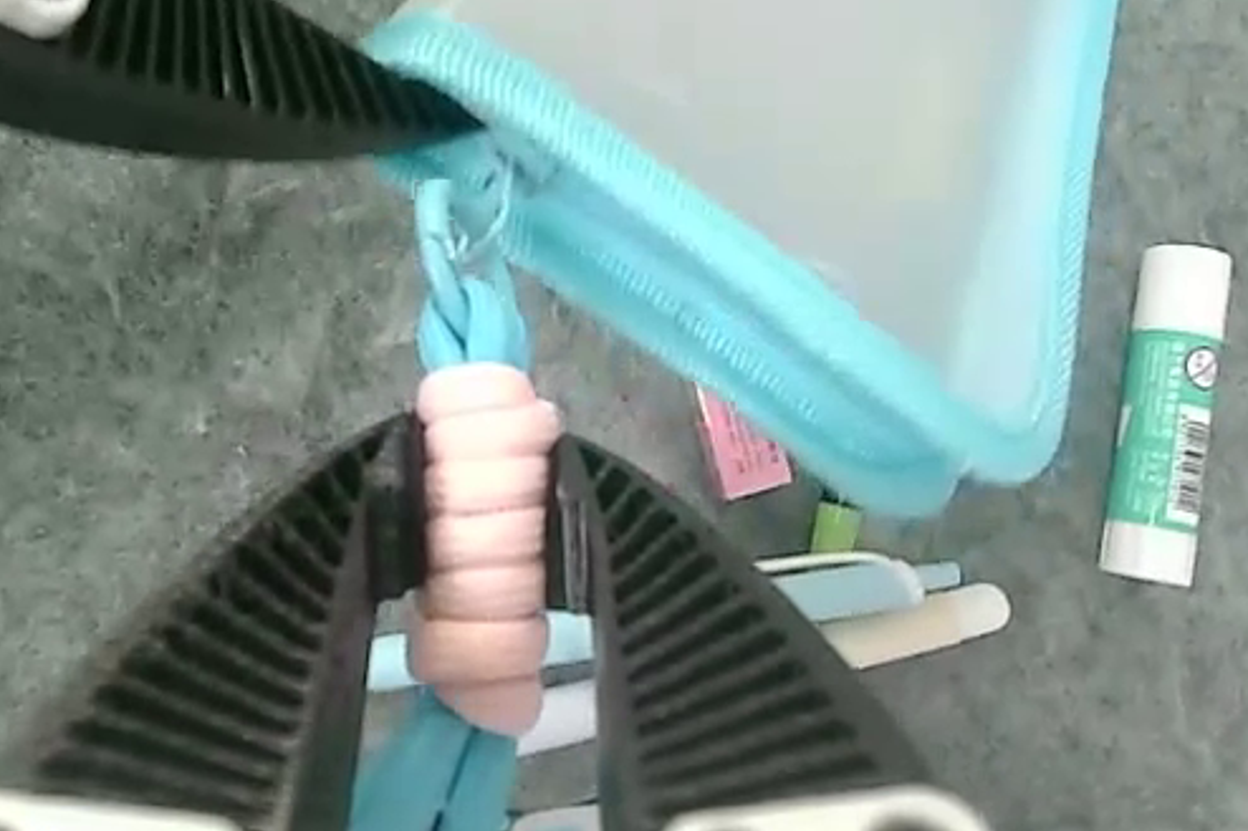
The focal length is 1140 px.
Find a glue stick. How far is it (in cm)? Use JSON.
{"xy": [1183, 286], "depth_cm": 28.4}
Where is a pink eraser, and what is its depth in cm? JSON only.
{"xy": [746, 463], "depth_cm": 25.8}
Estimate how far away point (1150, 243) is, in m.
0.298
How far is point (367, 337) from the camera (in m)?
0.258
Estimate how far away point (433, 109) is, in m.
0.163
